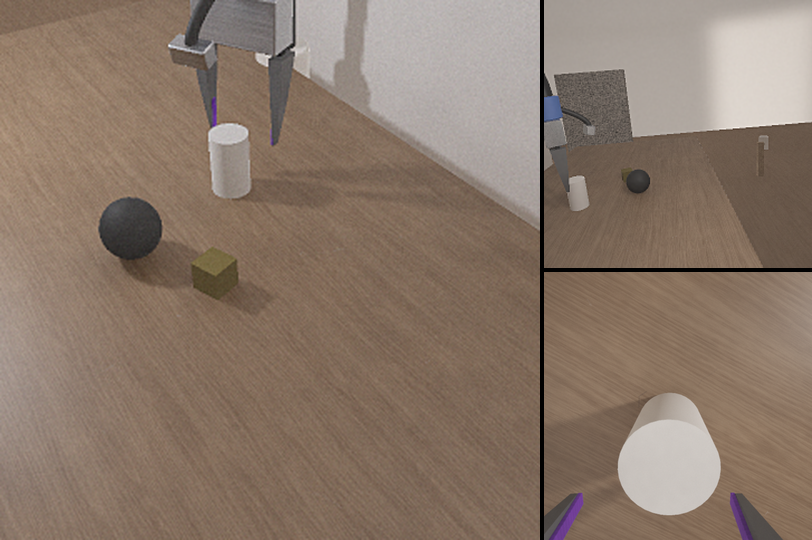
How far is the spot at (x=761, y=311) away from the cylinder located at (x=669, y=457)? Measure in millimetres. 127 millimeters
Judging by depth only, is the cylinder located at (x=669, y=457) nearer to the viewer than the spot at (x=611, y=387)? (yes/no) yes
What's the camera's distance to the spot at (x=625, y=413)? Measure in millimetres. 195 millimeters
